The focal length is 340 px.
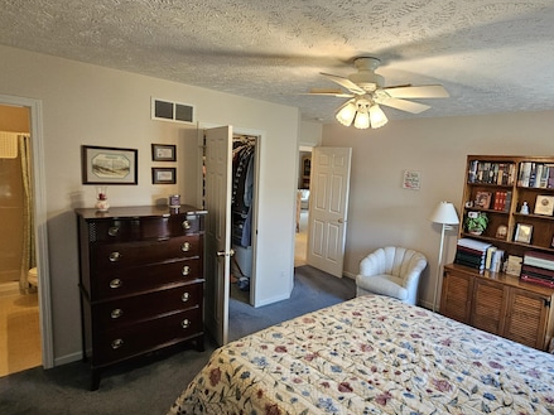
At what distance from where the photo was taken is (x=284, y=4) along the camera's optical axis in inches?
55.1

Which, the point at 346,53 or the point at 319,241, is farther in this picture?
the point at 319,241

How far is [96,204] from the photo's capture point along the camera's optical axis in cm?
291

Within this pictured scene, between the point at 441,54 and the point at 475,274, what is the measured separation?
2334 mm

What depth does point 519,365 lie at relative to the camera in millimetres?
1703

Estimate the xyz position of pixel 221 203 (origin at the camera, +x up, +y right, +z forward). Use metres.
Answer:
(0.03, -0.45, 3.02)

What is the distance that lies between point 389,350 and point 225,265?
1.54 metres

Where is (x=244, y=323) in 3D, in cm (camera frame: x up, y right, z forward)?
(-122, -31, 363)

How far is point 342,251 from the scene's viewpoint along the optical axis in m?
4.98

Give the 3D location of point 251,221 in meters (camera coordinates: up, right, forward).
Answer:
(-0.16, -0.26, 3.96)

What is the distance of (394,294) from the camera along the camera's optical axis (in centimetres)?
359

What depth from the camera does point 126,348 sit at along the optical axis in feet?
8.97

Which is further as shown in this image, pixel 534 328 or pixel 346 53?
pixel 534 328

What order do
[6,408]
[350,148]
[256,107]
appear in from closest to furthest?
1. [6,408]
2. [256,107]
3. [350,148]

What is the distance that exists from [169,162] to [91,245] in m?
1.04

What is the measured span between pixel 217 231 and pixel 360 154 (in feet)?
8.63

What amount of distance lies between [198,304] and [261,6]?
2380 millimetres

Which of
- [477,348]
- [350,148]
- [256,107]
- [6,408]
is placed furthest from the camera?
[350,148]

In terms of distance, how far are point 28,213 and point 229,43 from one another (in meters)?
3.68

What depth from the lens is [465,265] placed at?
3381 mm

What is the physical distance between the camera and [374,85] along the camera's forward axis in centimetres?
182

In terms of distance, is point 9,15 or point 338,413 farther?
point 9,15

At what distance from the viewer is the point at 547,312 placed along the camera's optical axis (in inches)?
105
